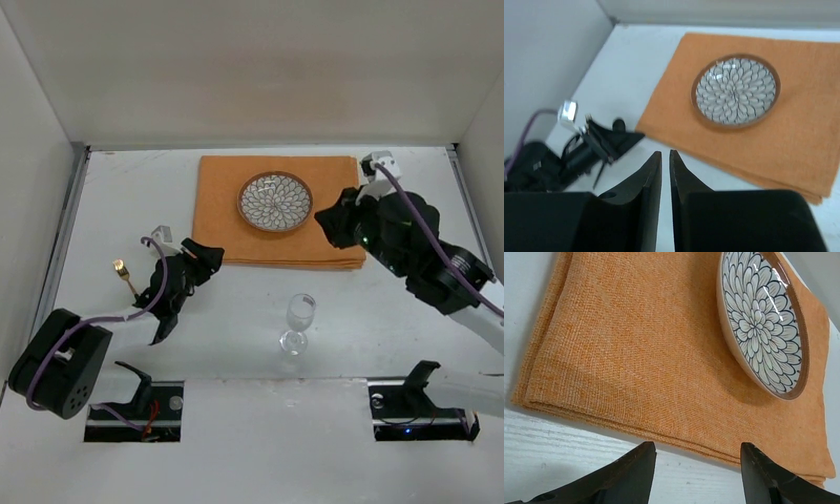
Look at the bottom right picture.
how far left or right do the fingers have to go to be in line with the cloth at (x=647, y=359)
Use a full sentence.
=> Measured sideways from the fingers, the position of the cloth at (x=647, y=359) is 5 centimetres to the left.
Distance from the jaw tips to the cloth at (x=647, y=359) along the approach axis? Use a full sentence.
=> The fingertips would draw even with the cloth at (x=647, y=359) after a forward move of 9 centimetres.
